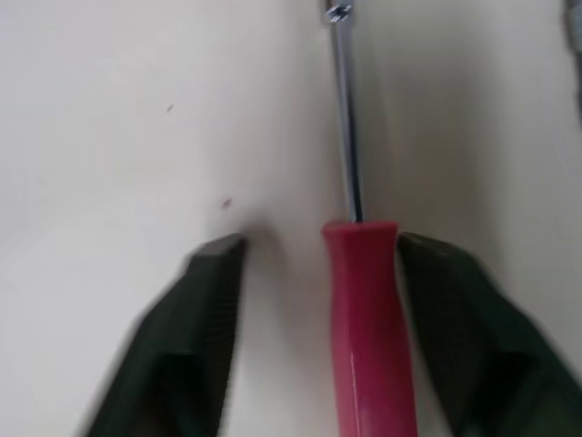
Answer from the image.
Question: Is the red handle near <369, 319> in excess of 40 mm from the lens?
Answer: yes

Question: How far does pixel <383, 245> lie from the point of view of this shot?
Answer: roughly 95 mm

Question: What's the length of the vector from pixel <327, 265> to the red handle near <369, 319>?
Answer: roughly 19 mm

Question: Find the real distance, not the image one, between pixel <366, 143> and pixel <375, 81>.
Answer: roughly 18 mm

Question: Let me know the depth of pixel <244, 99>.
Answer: roughly 99 mm

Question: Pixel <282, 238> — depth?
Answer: roughly 101 mm

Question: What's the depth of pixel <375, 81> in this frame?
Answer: roughly 102 mm

